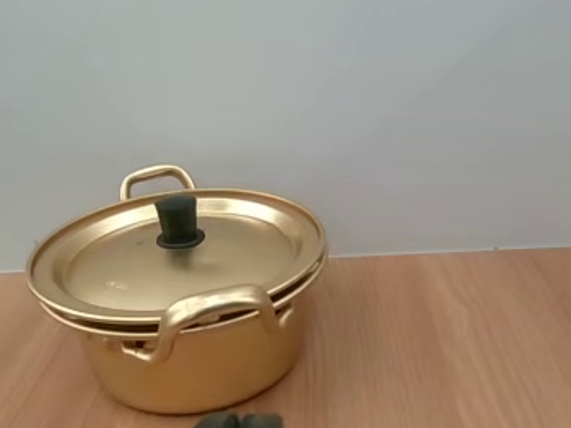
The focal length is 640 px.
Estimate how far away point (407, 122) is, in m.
0.453
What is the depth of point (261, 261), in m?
0.347
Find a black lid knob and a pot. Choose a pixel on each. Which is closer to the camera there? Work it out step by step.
Black lid knob: at (178, 209), depth ≈ 35.3 cm
Pot: at (181, 288), depth ≈ 31.8 cm
Comparison: 31.8 < 35.3
Answer: pot
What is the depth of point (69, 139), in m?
0.464
